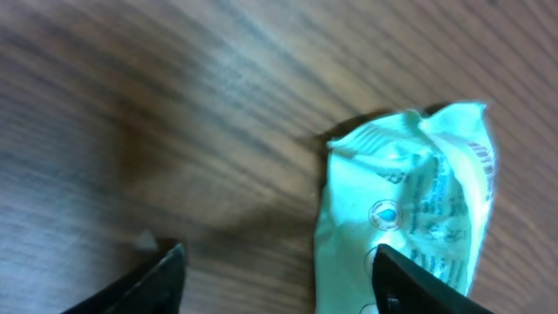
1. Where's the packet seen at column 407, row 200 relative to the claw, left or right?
I'd say right.
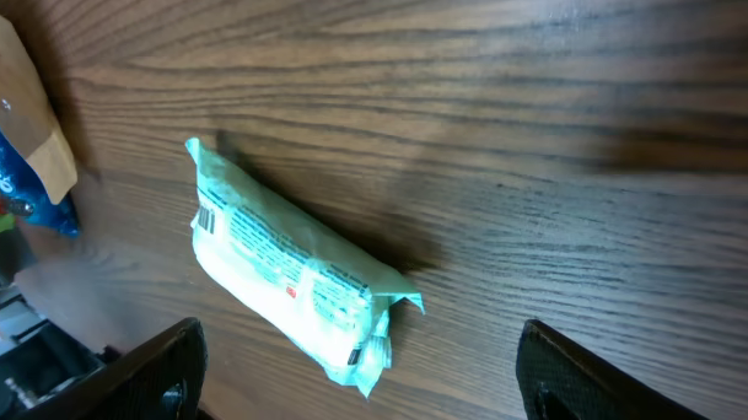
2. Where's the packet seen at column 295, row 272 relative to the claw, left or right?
I'd say left.
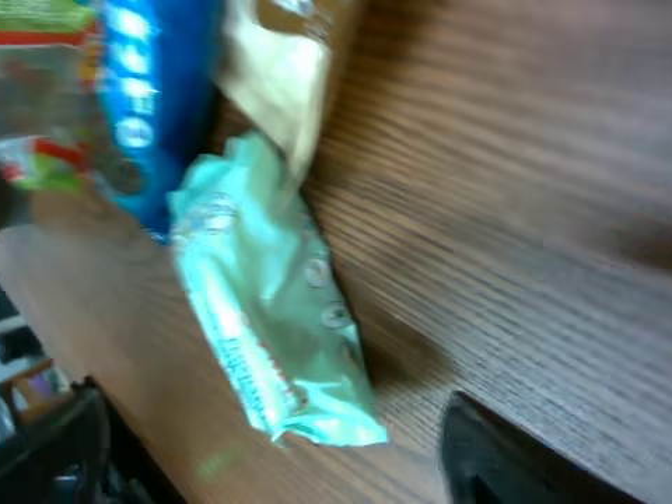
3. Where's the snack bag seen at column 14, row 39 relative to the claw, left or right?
I'd say left.
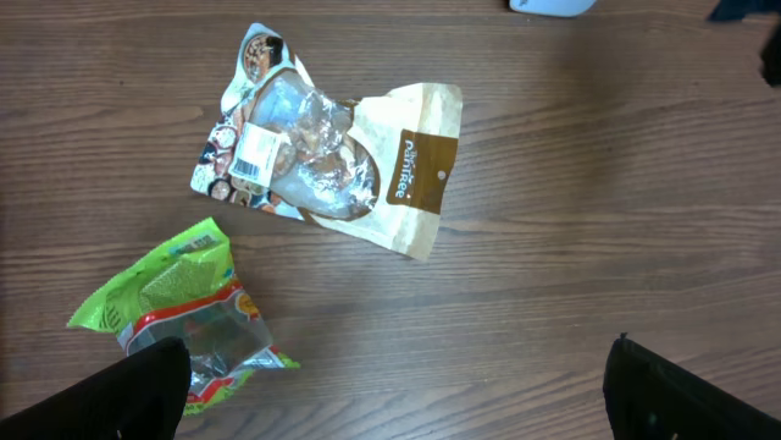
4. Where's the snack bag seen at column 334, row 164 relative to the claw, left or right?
I'd say left.
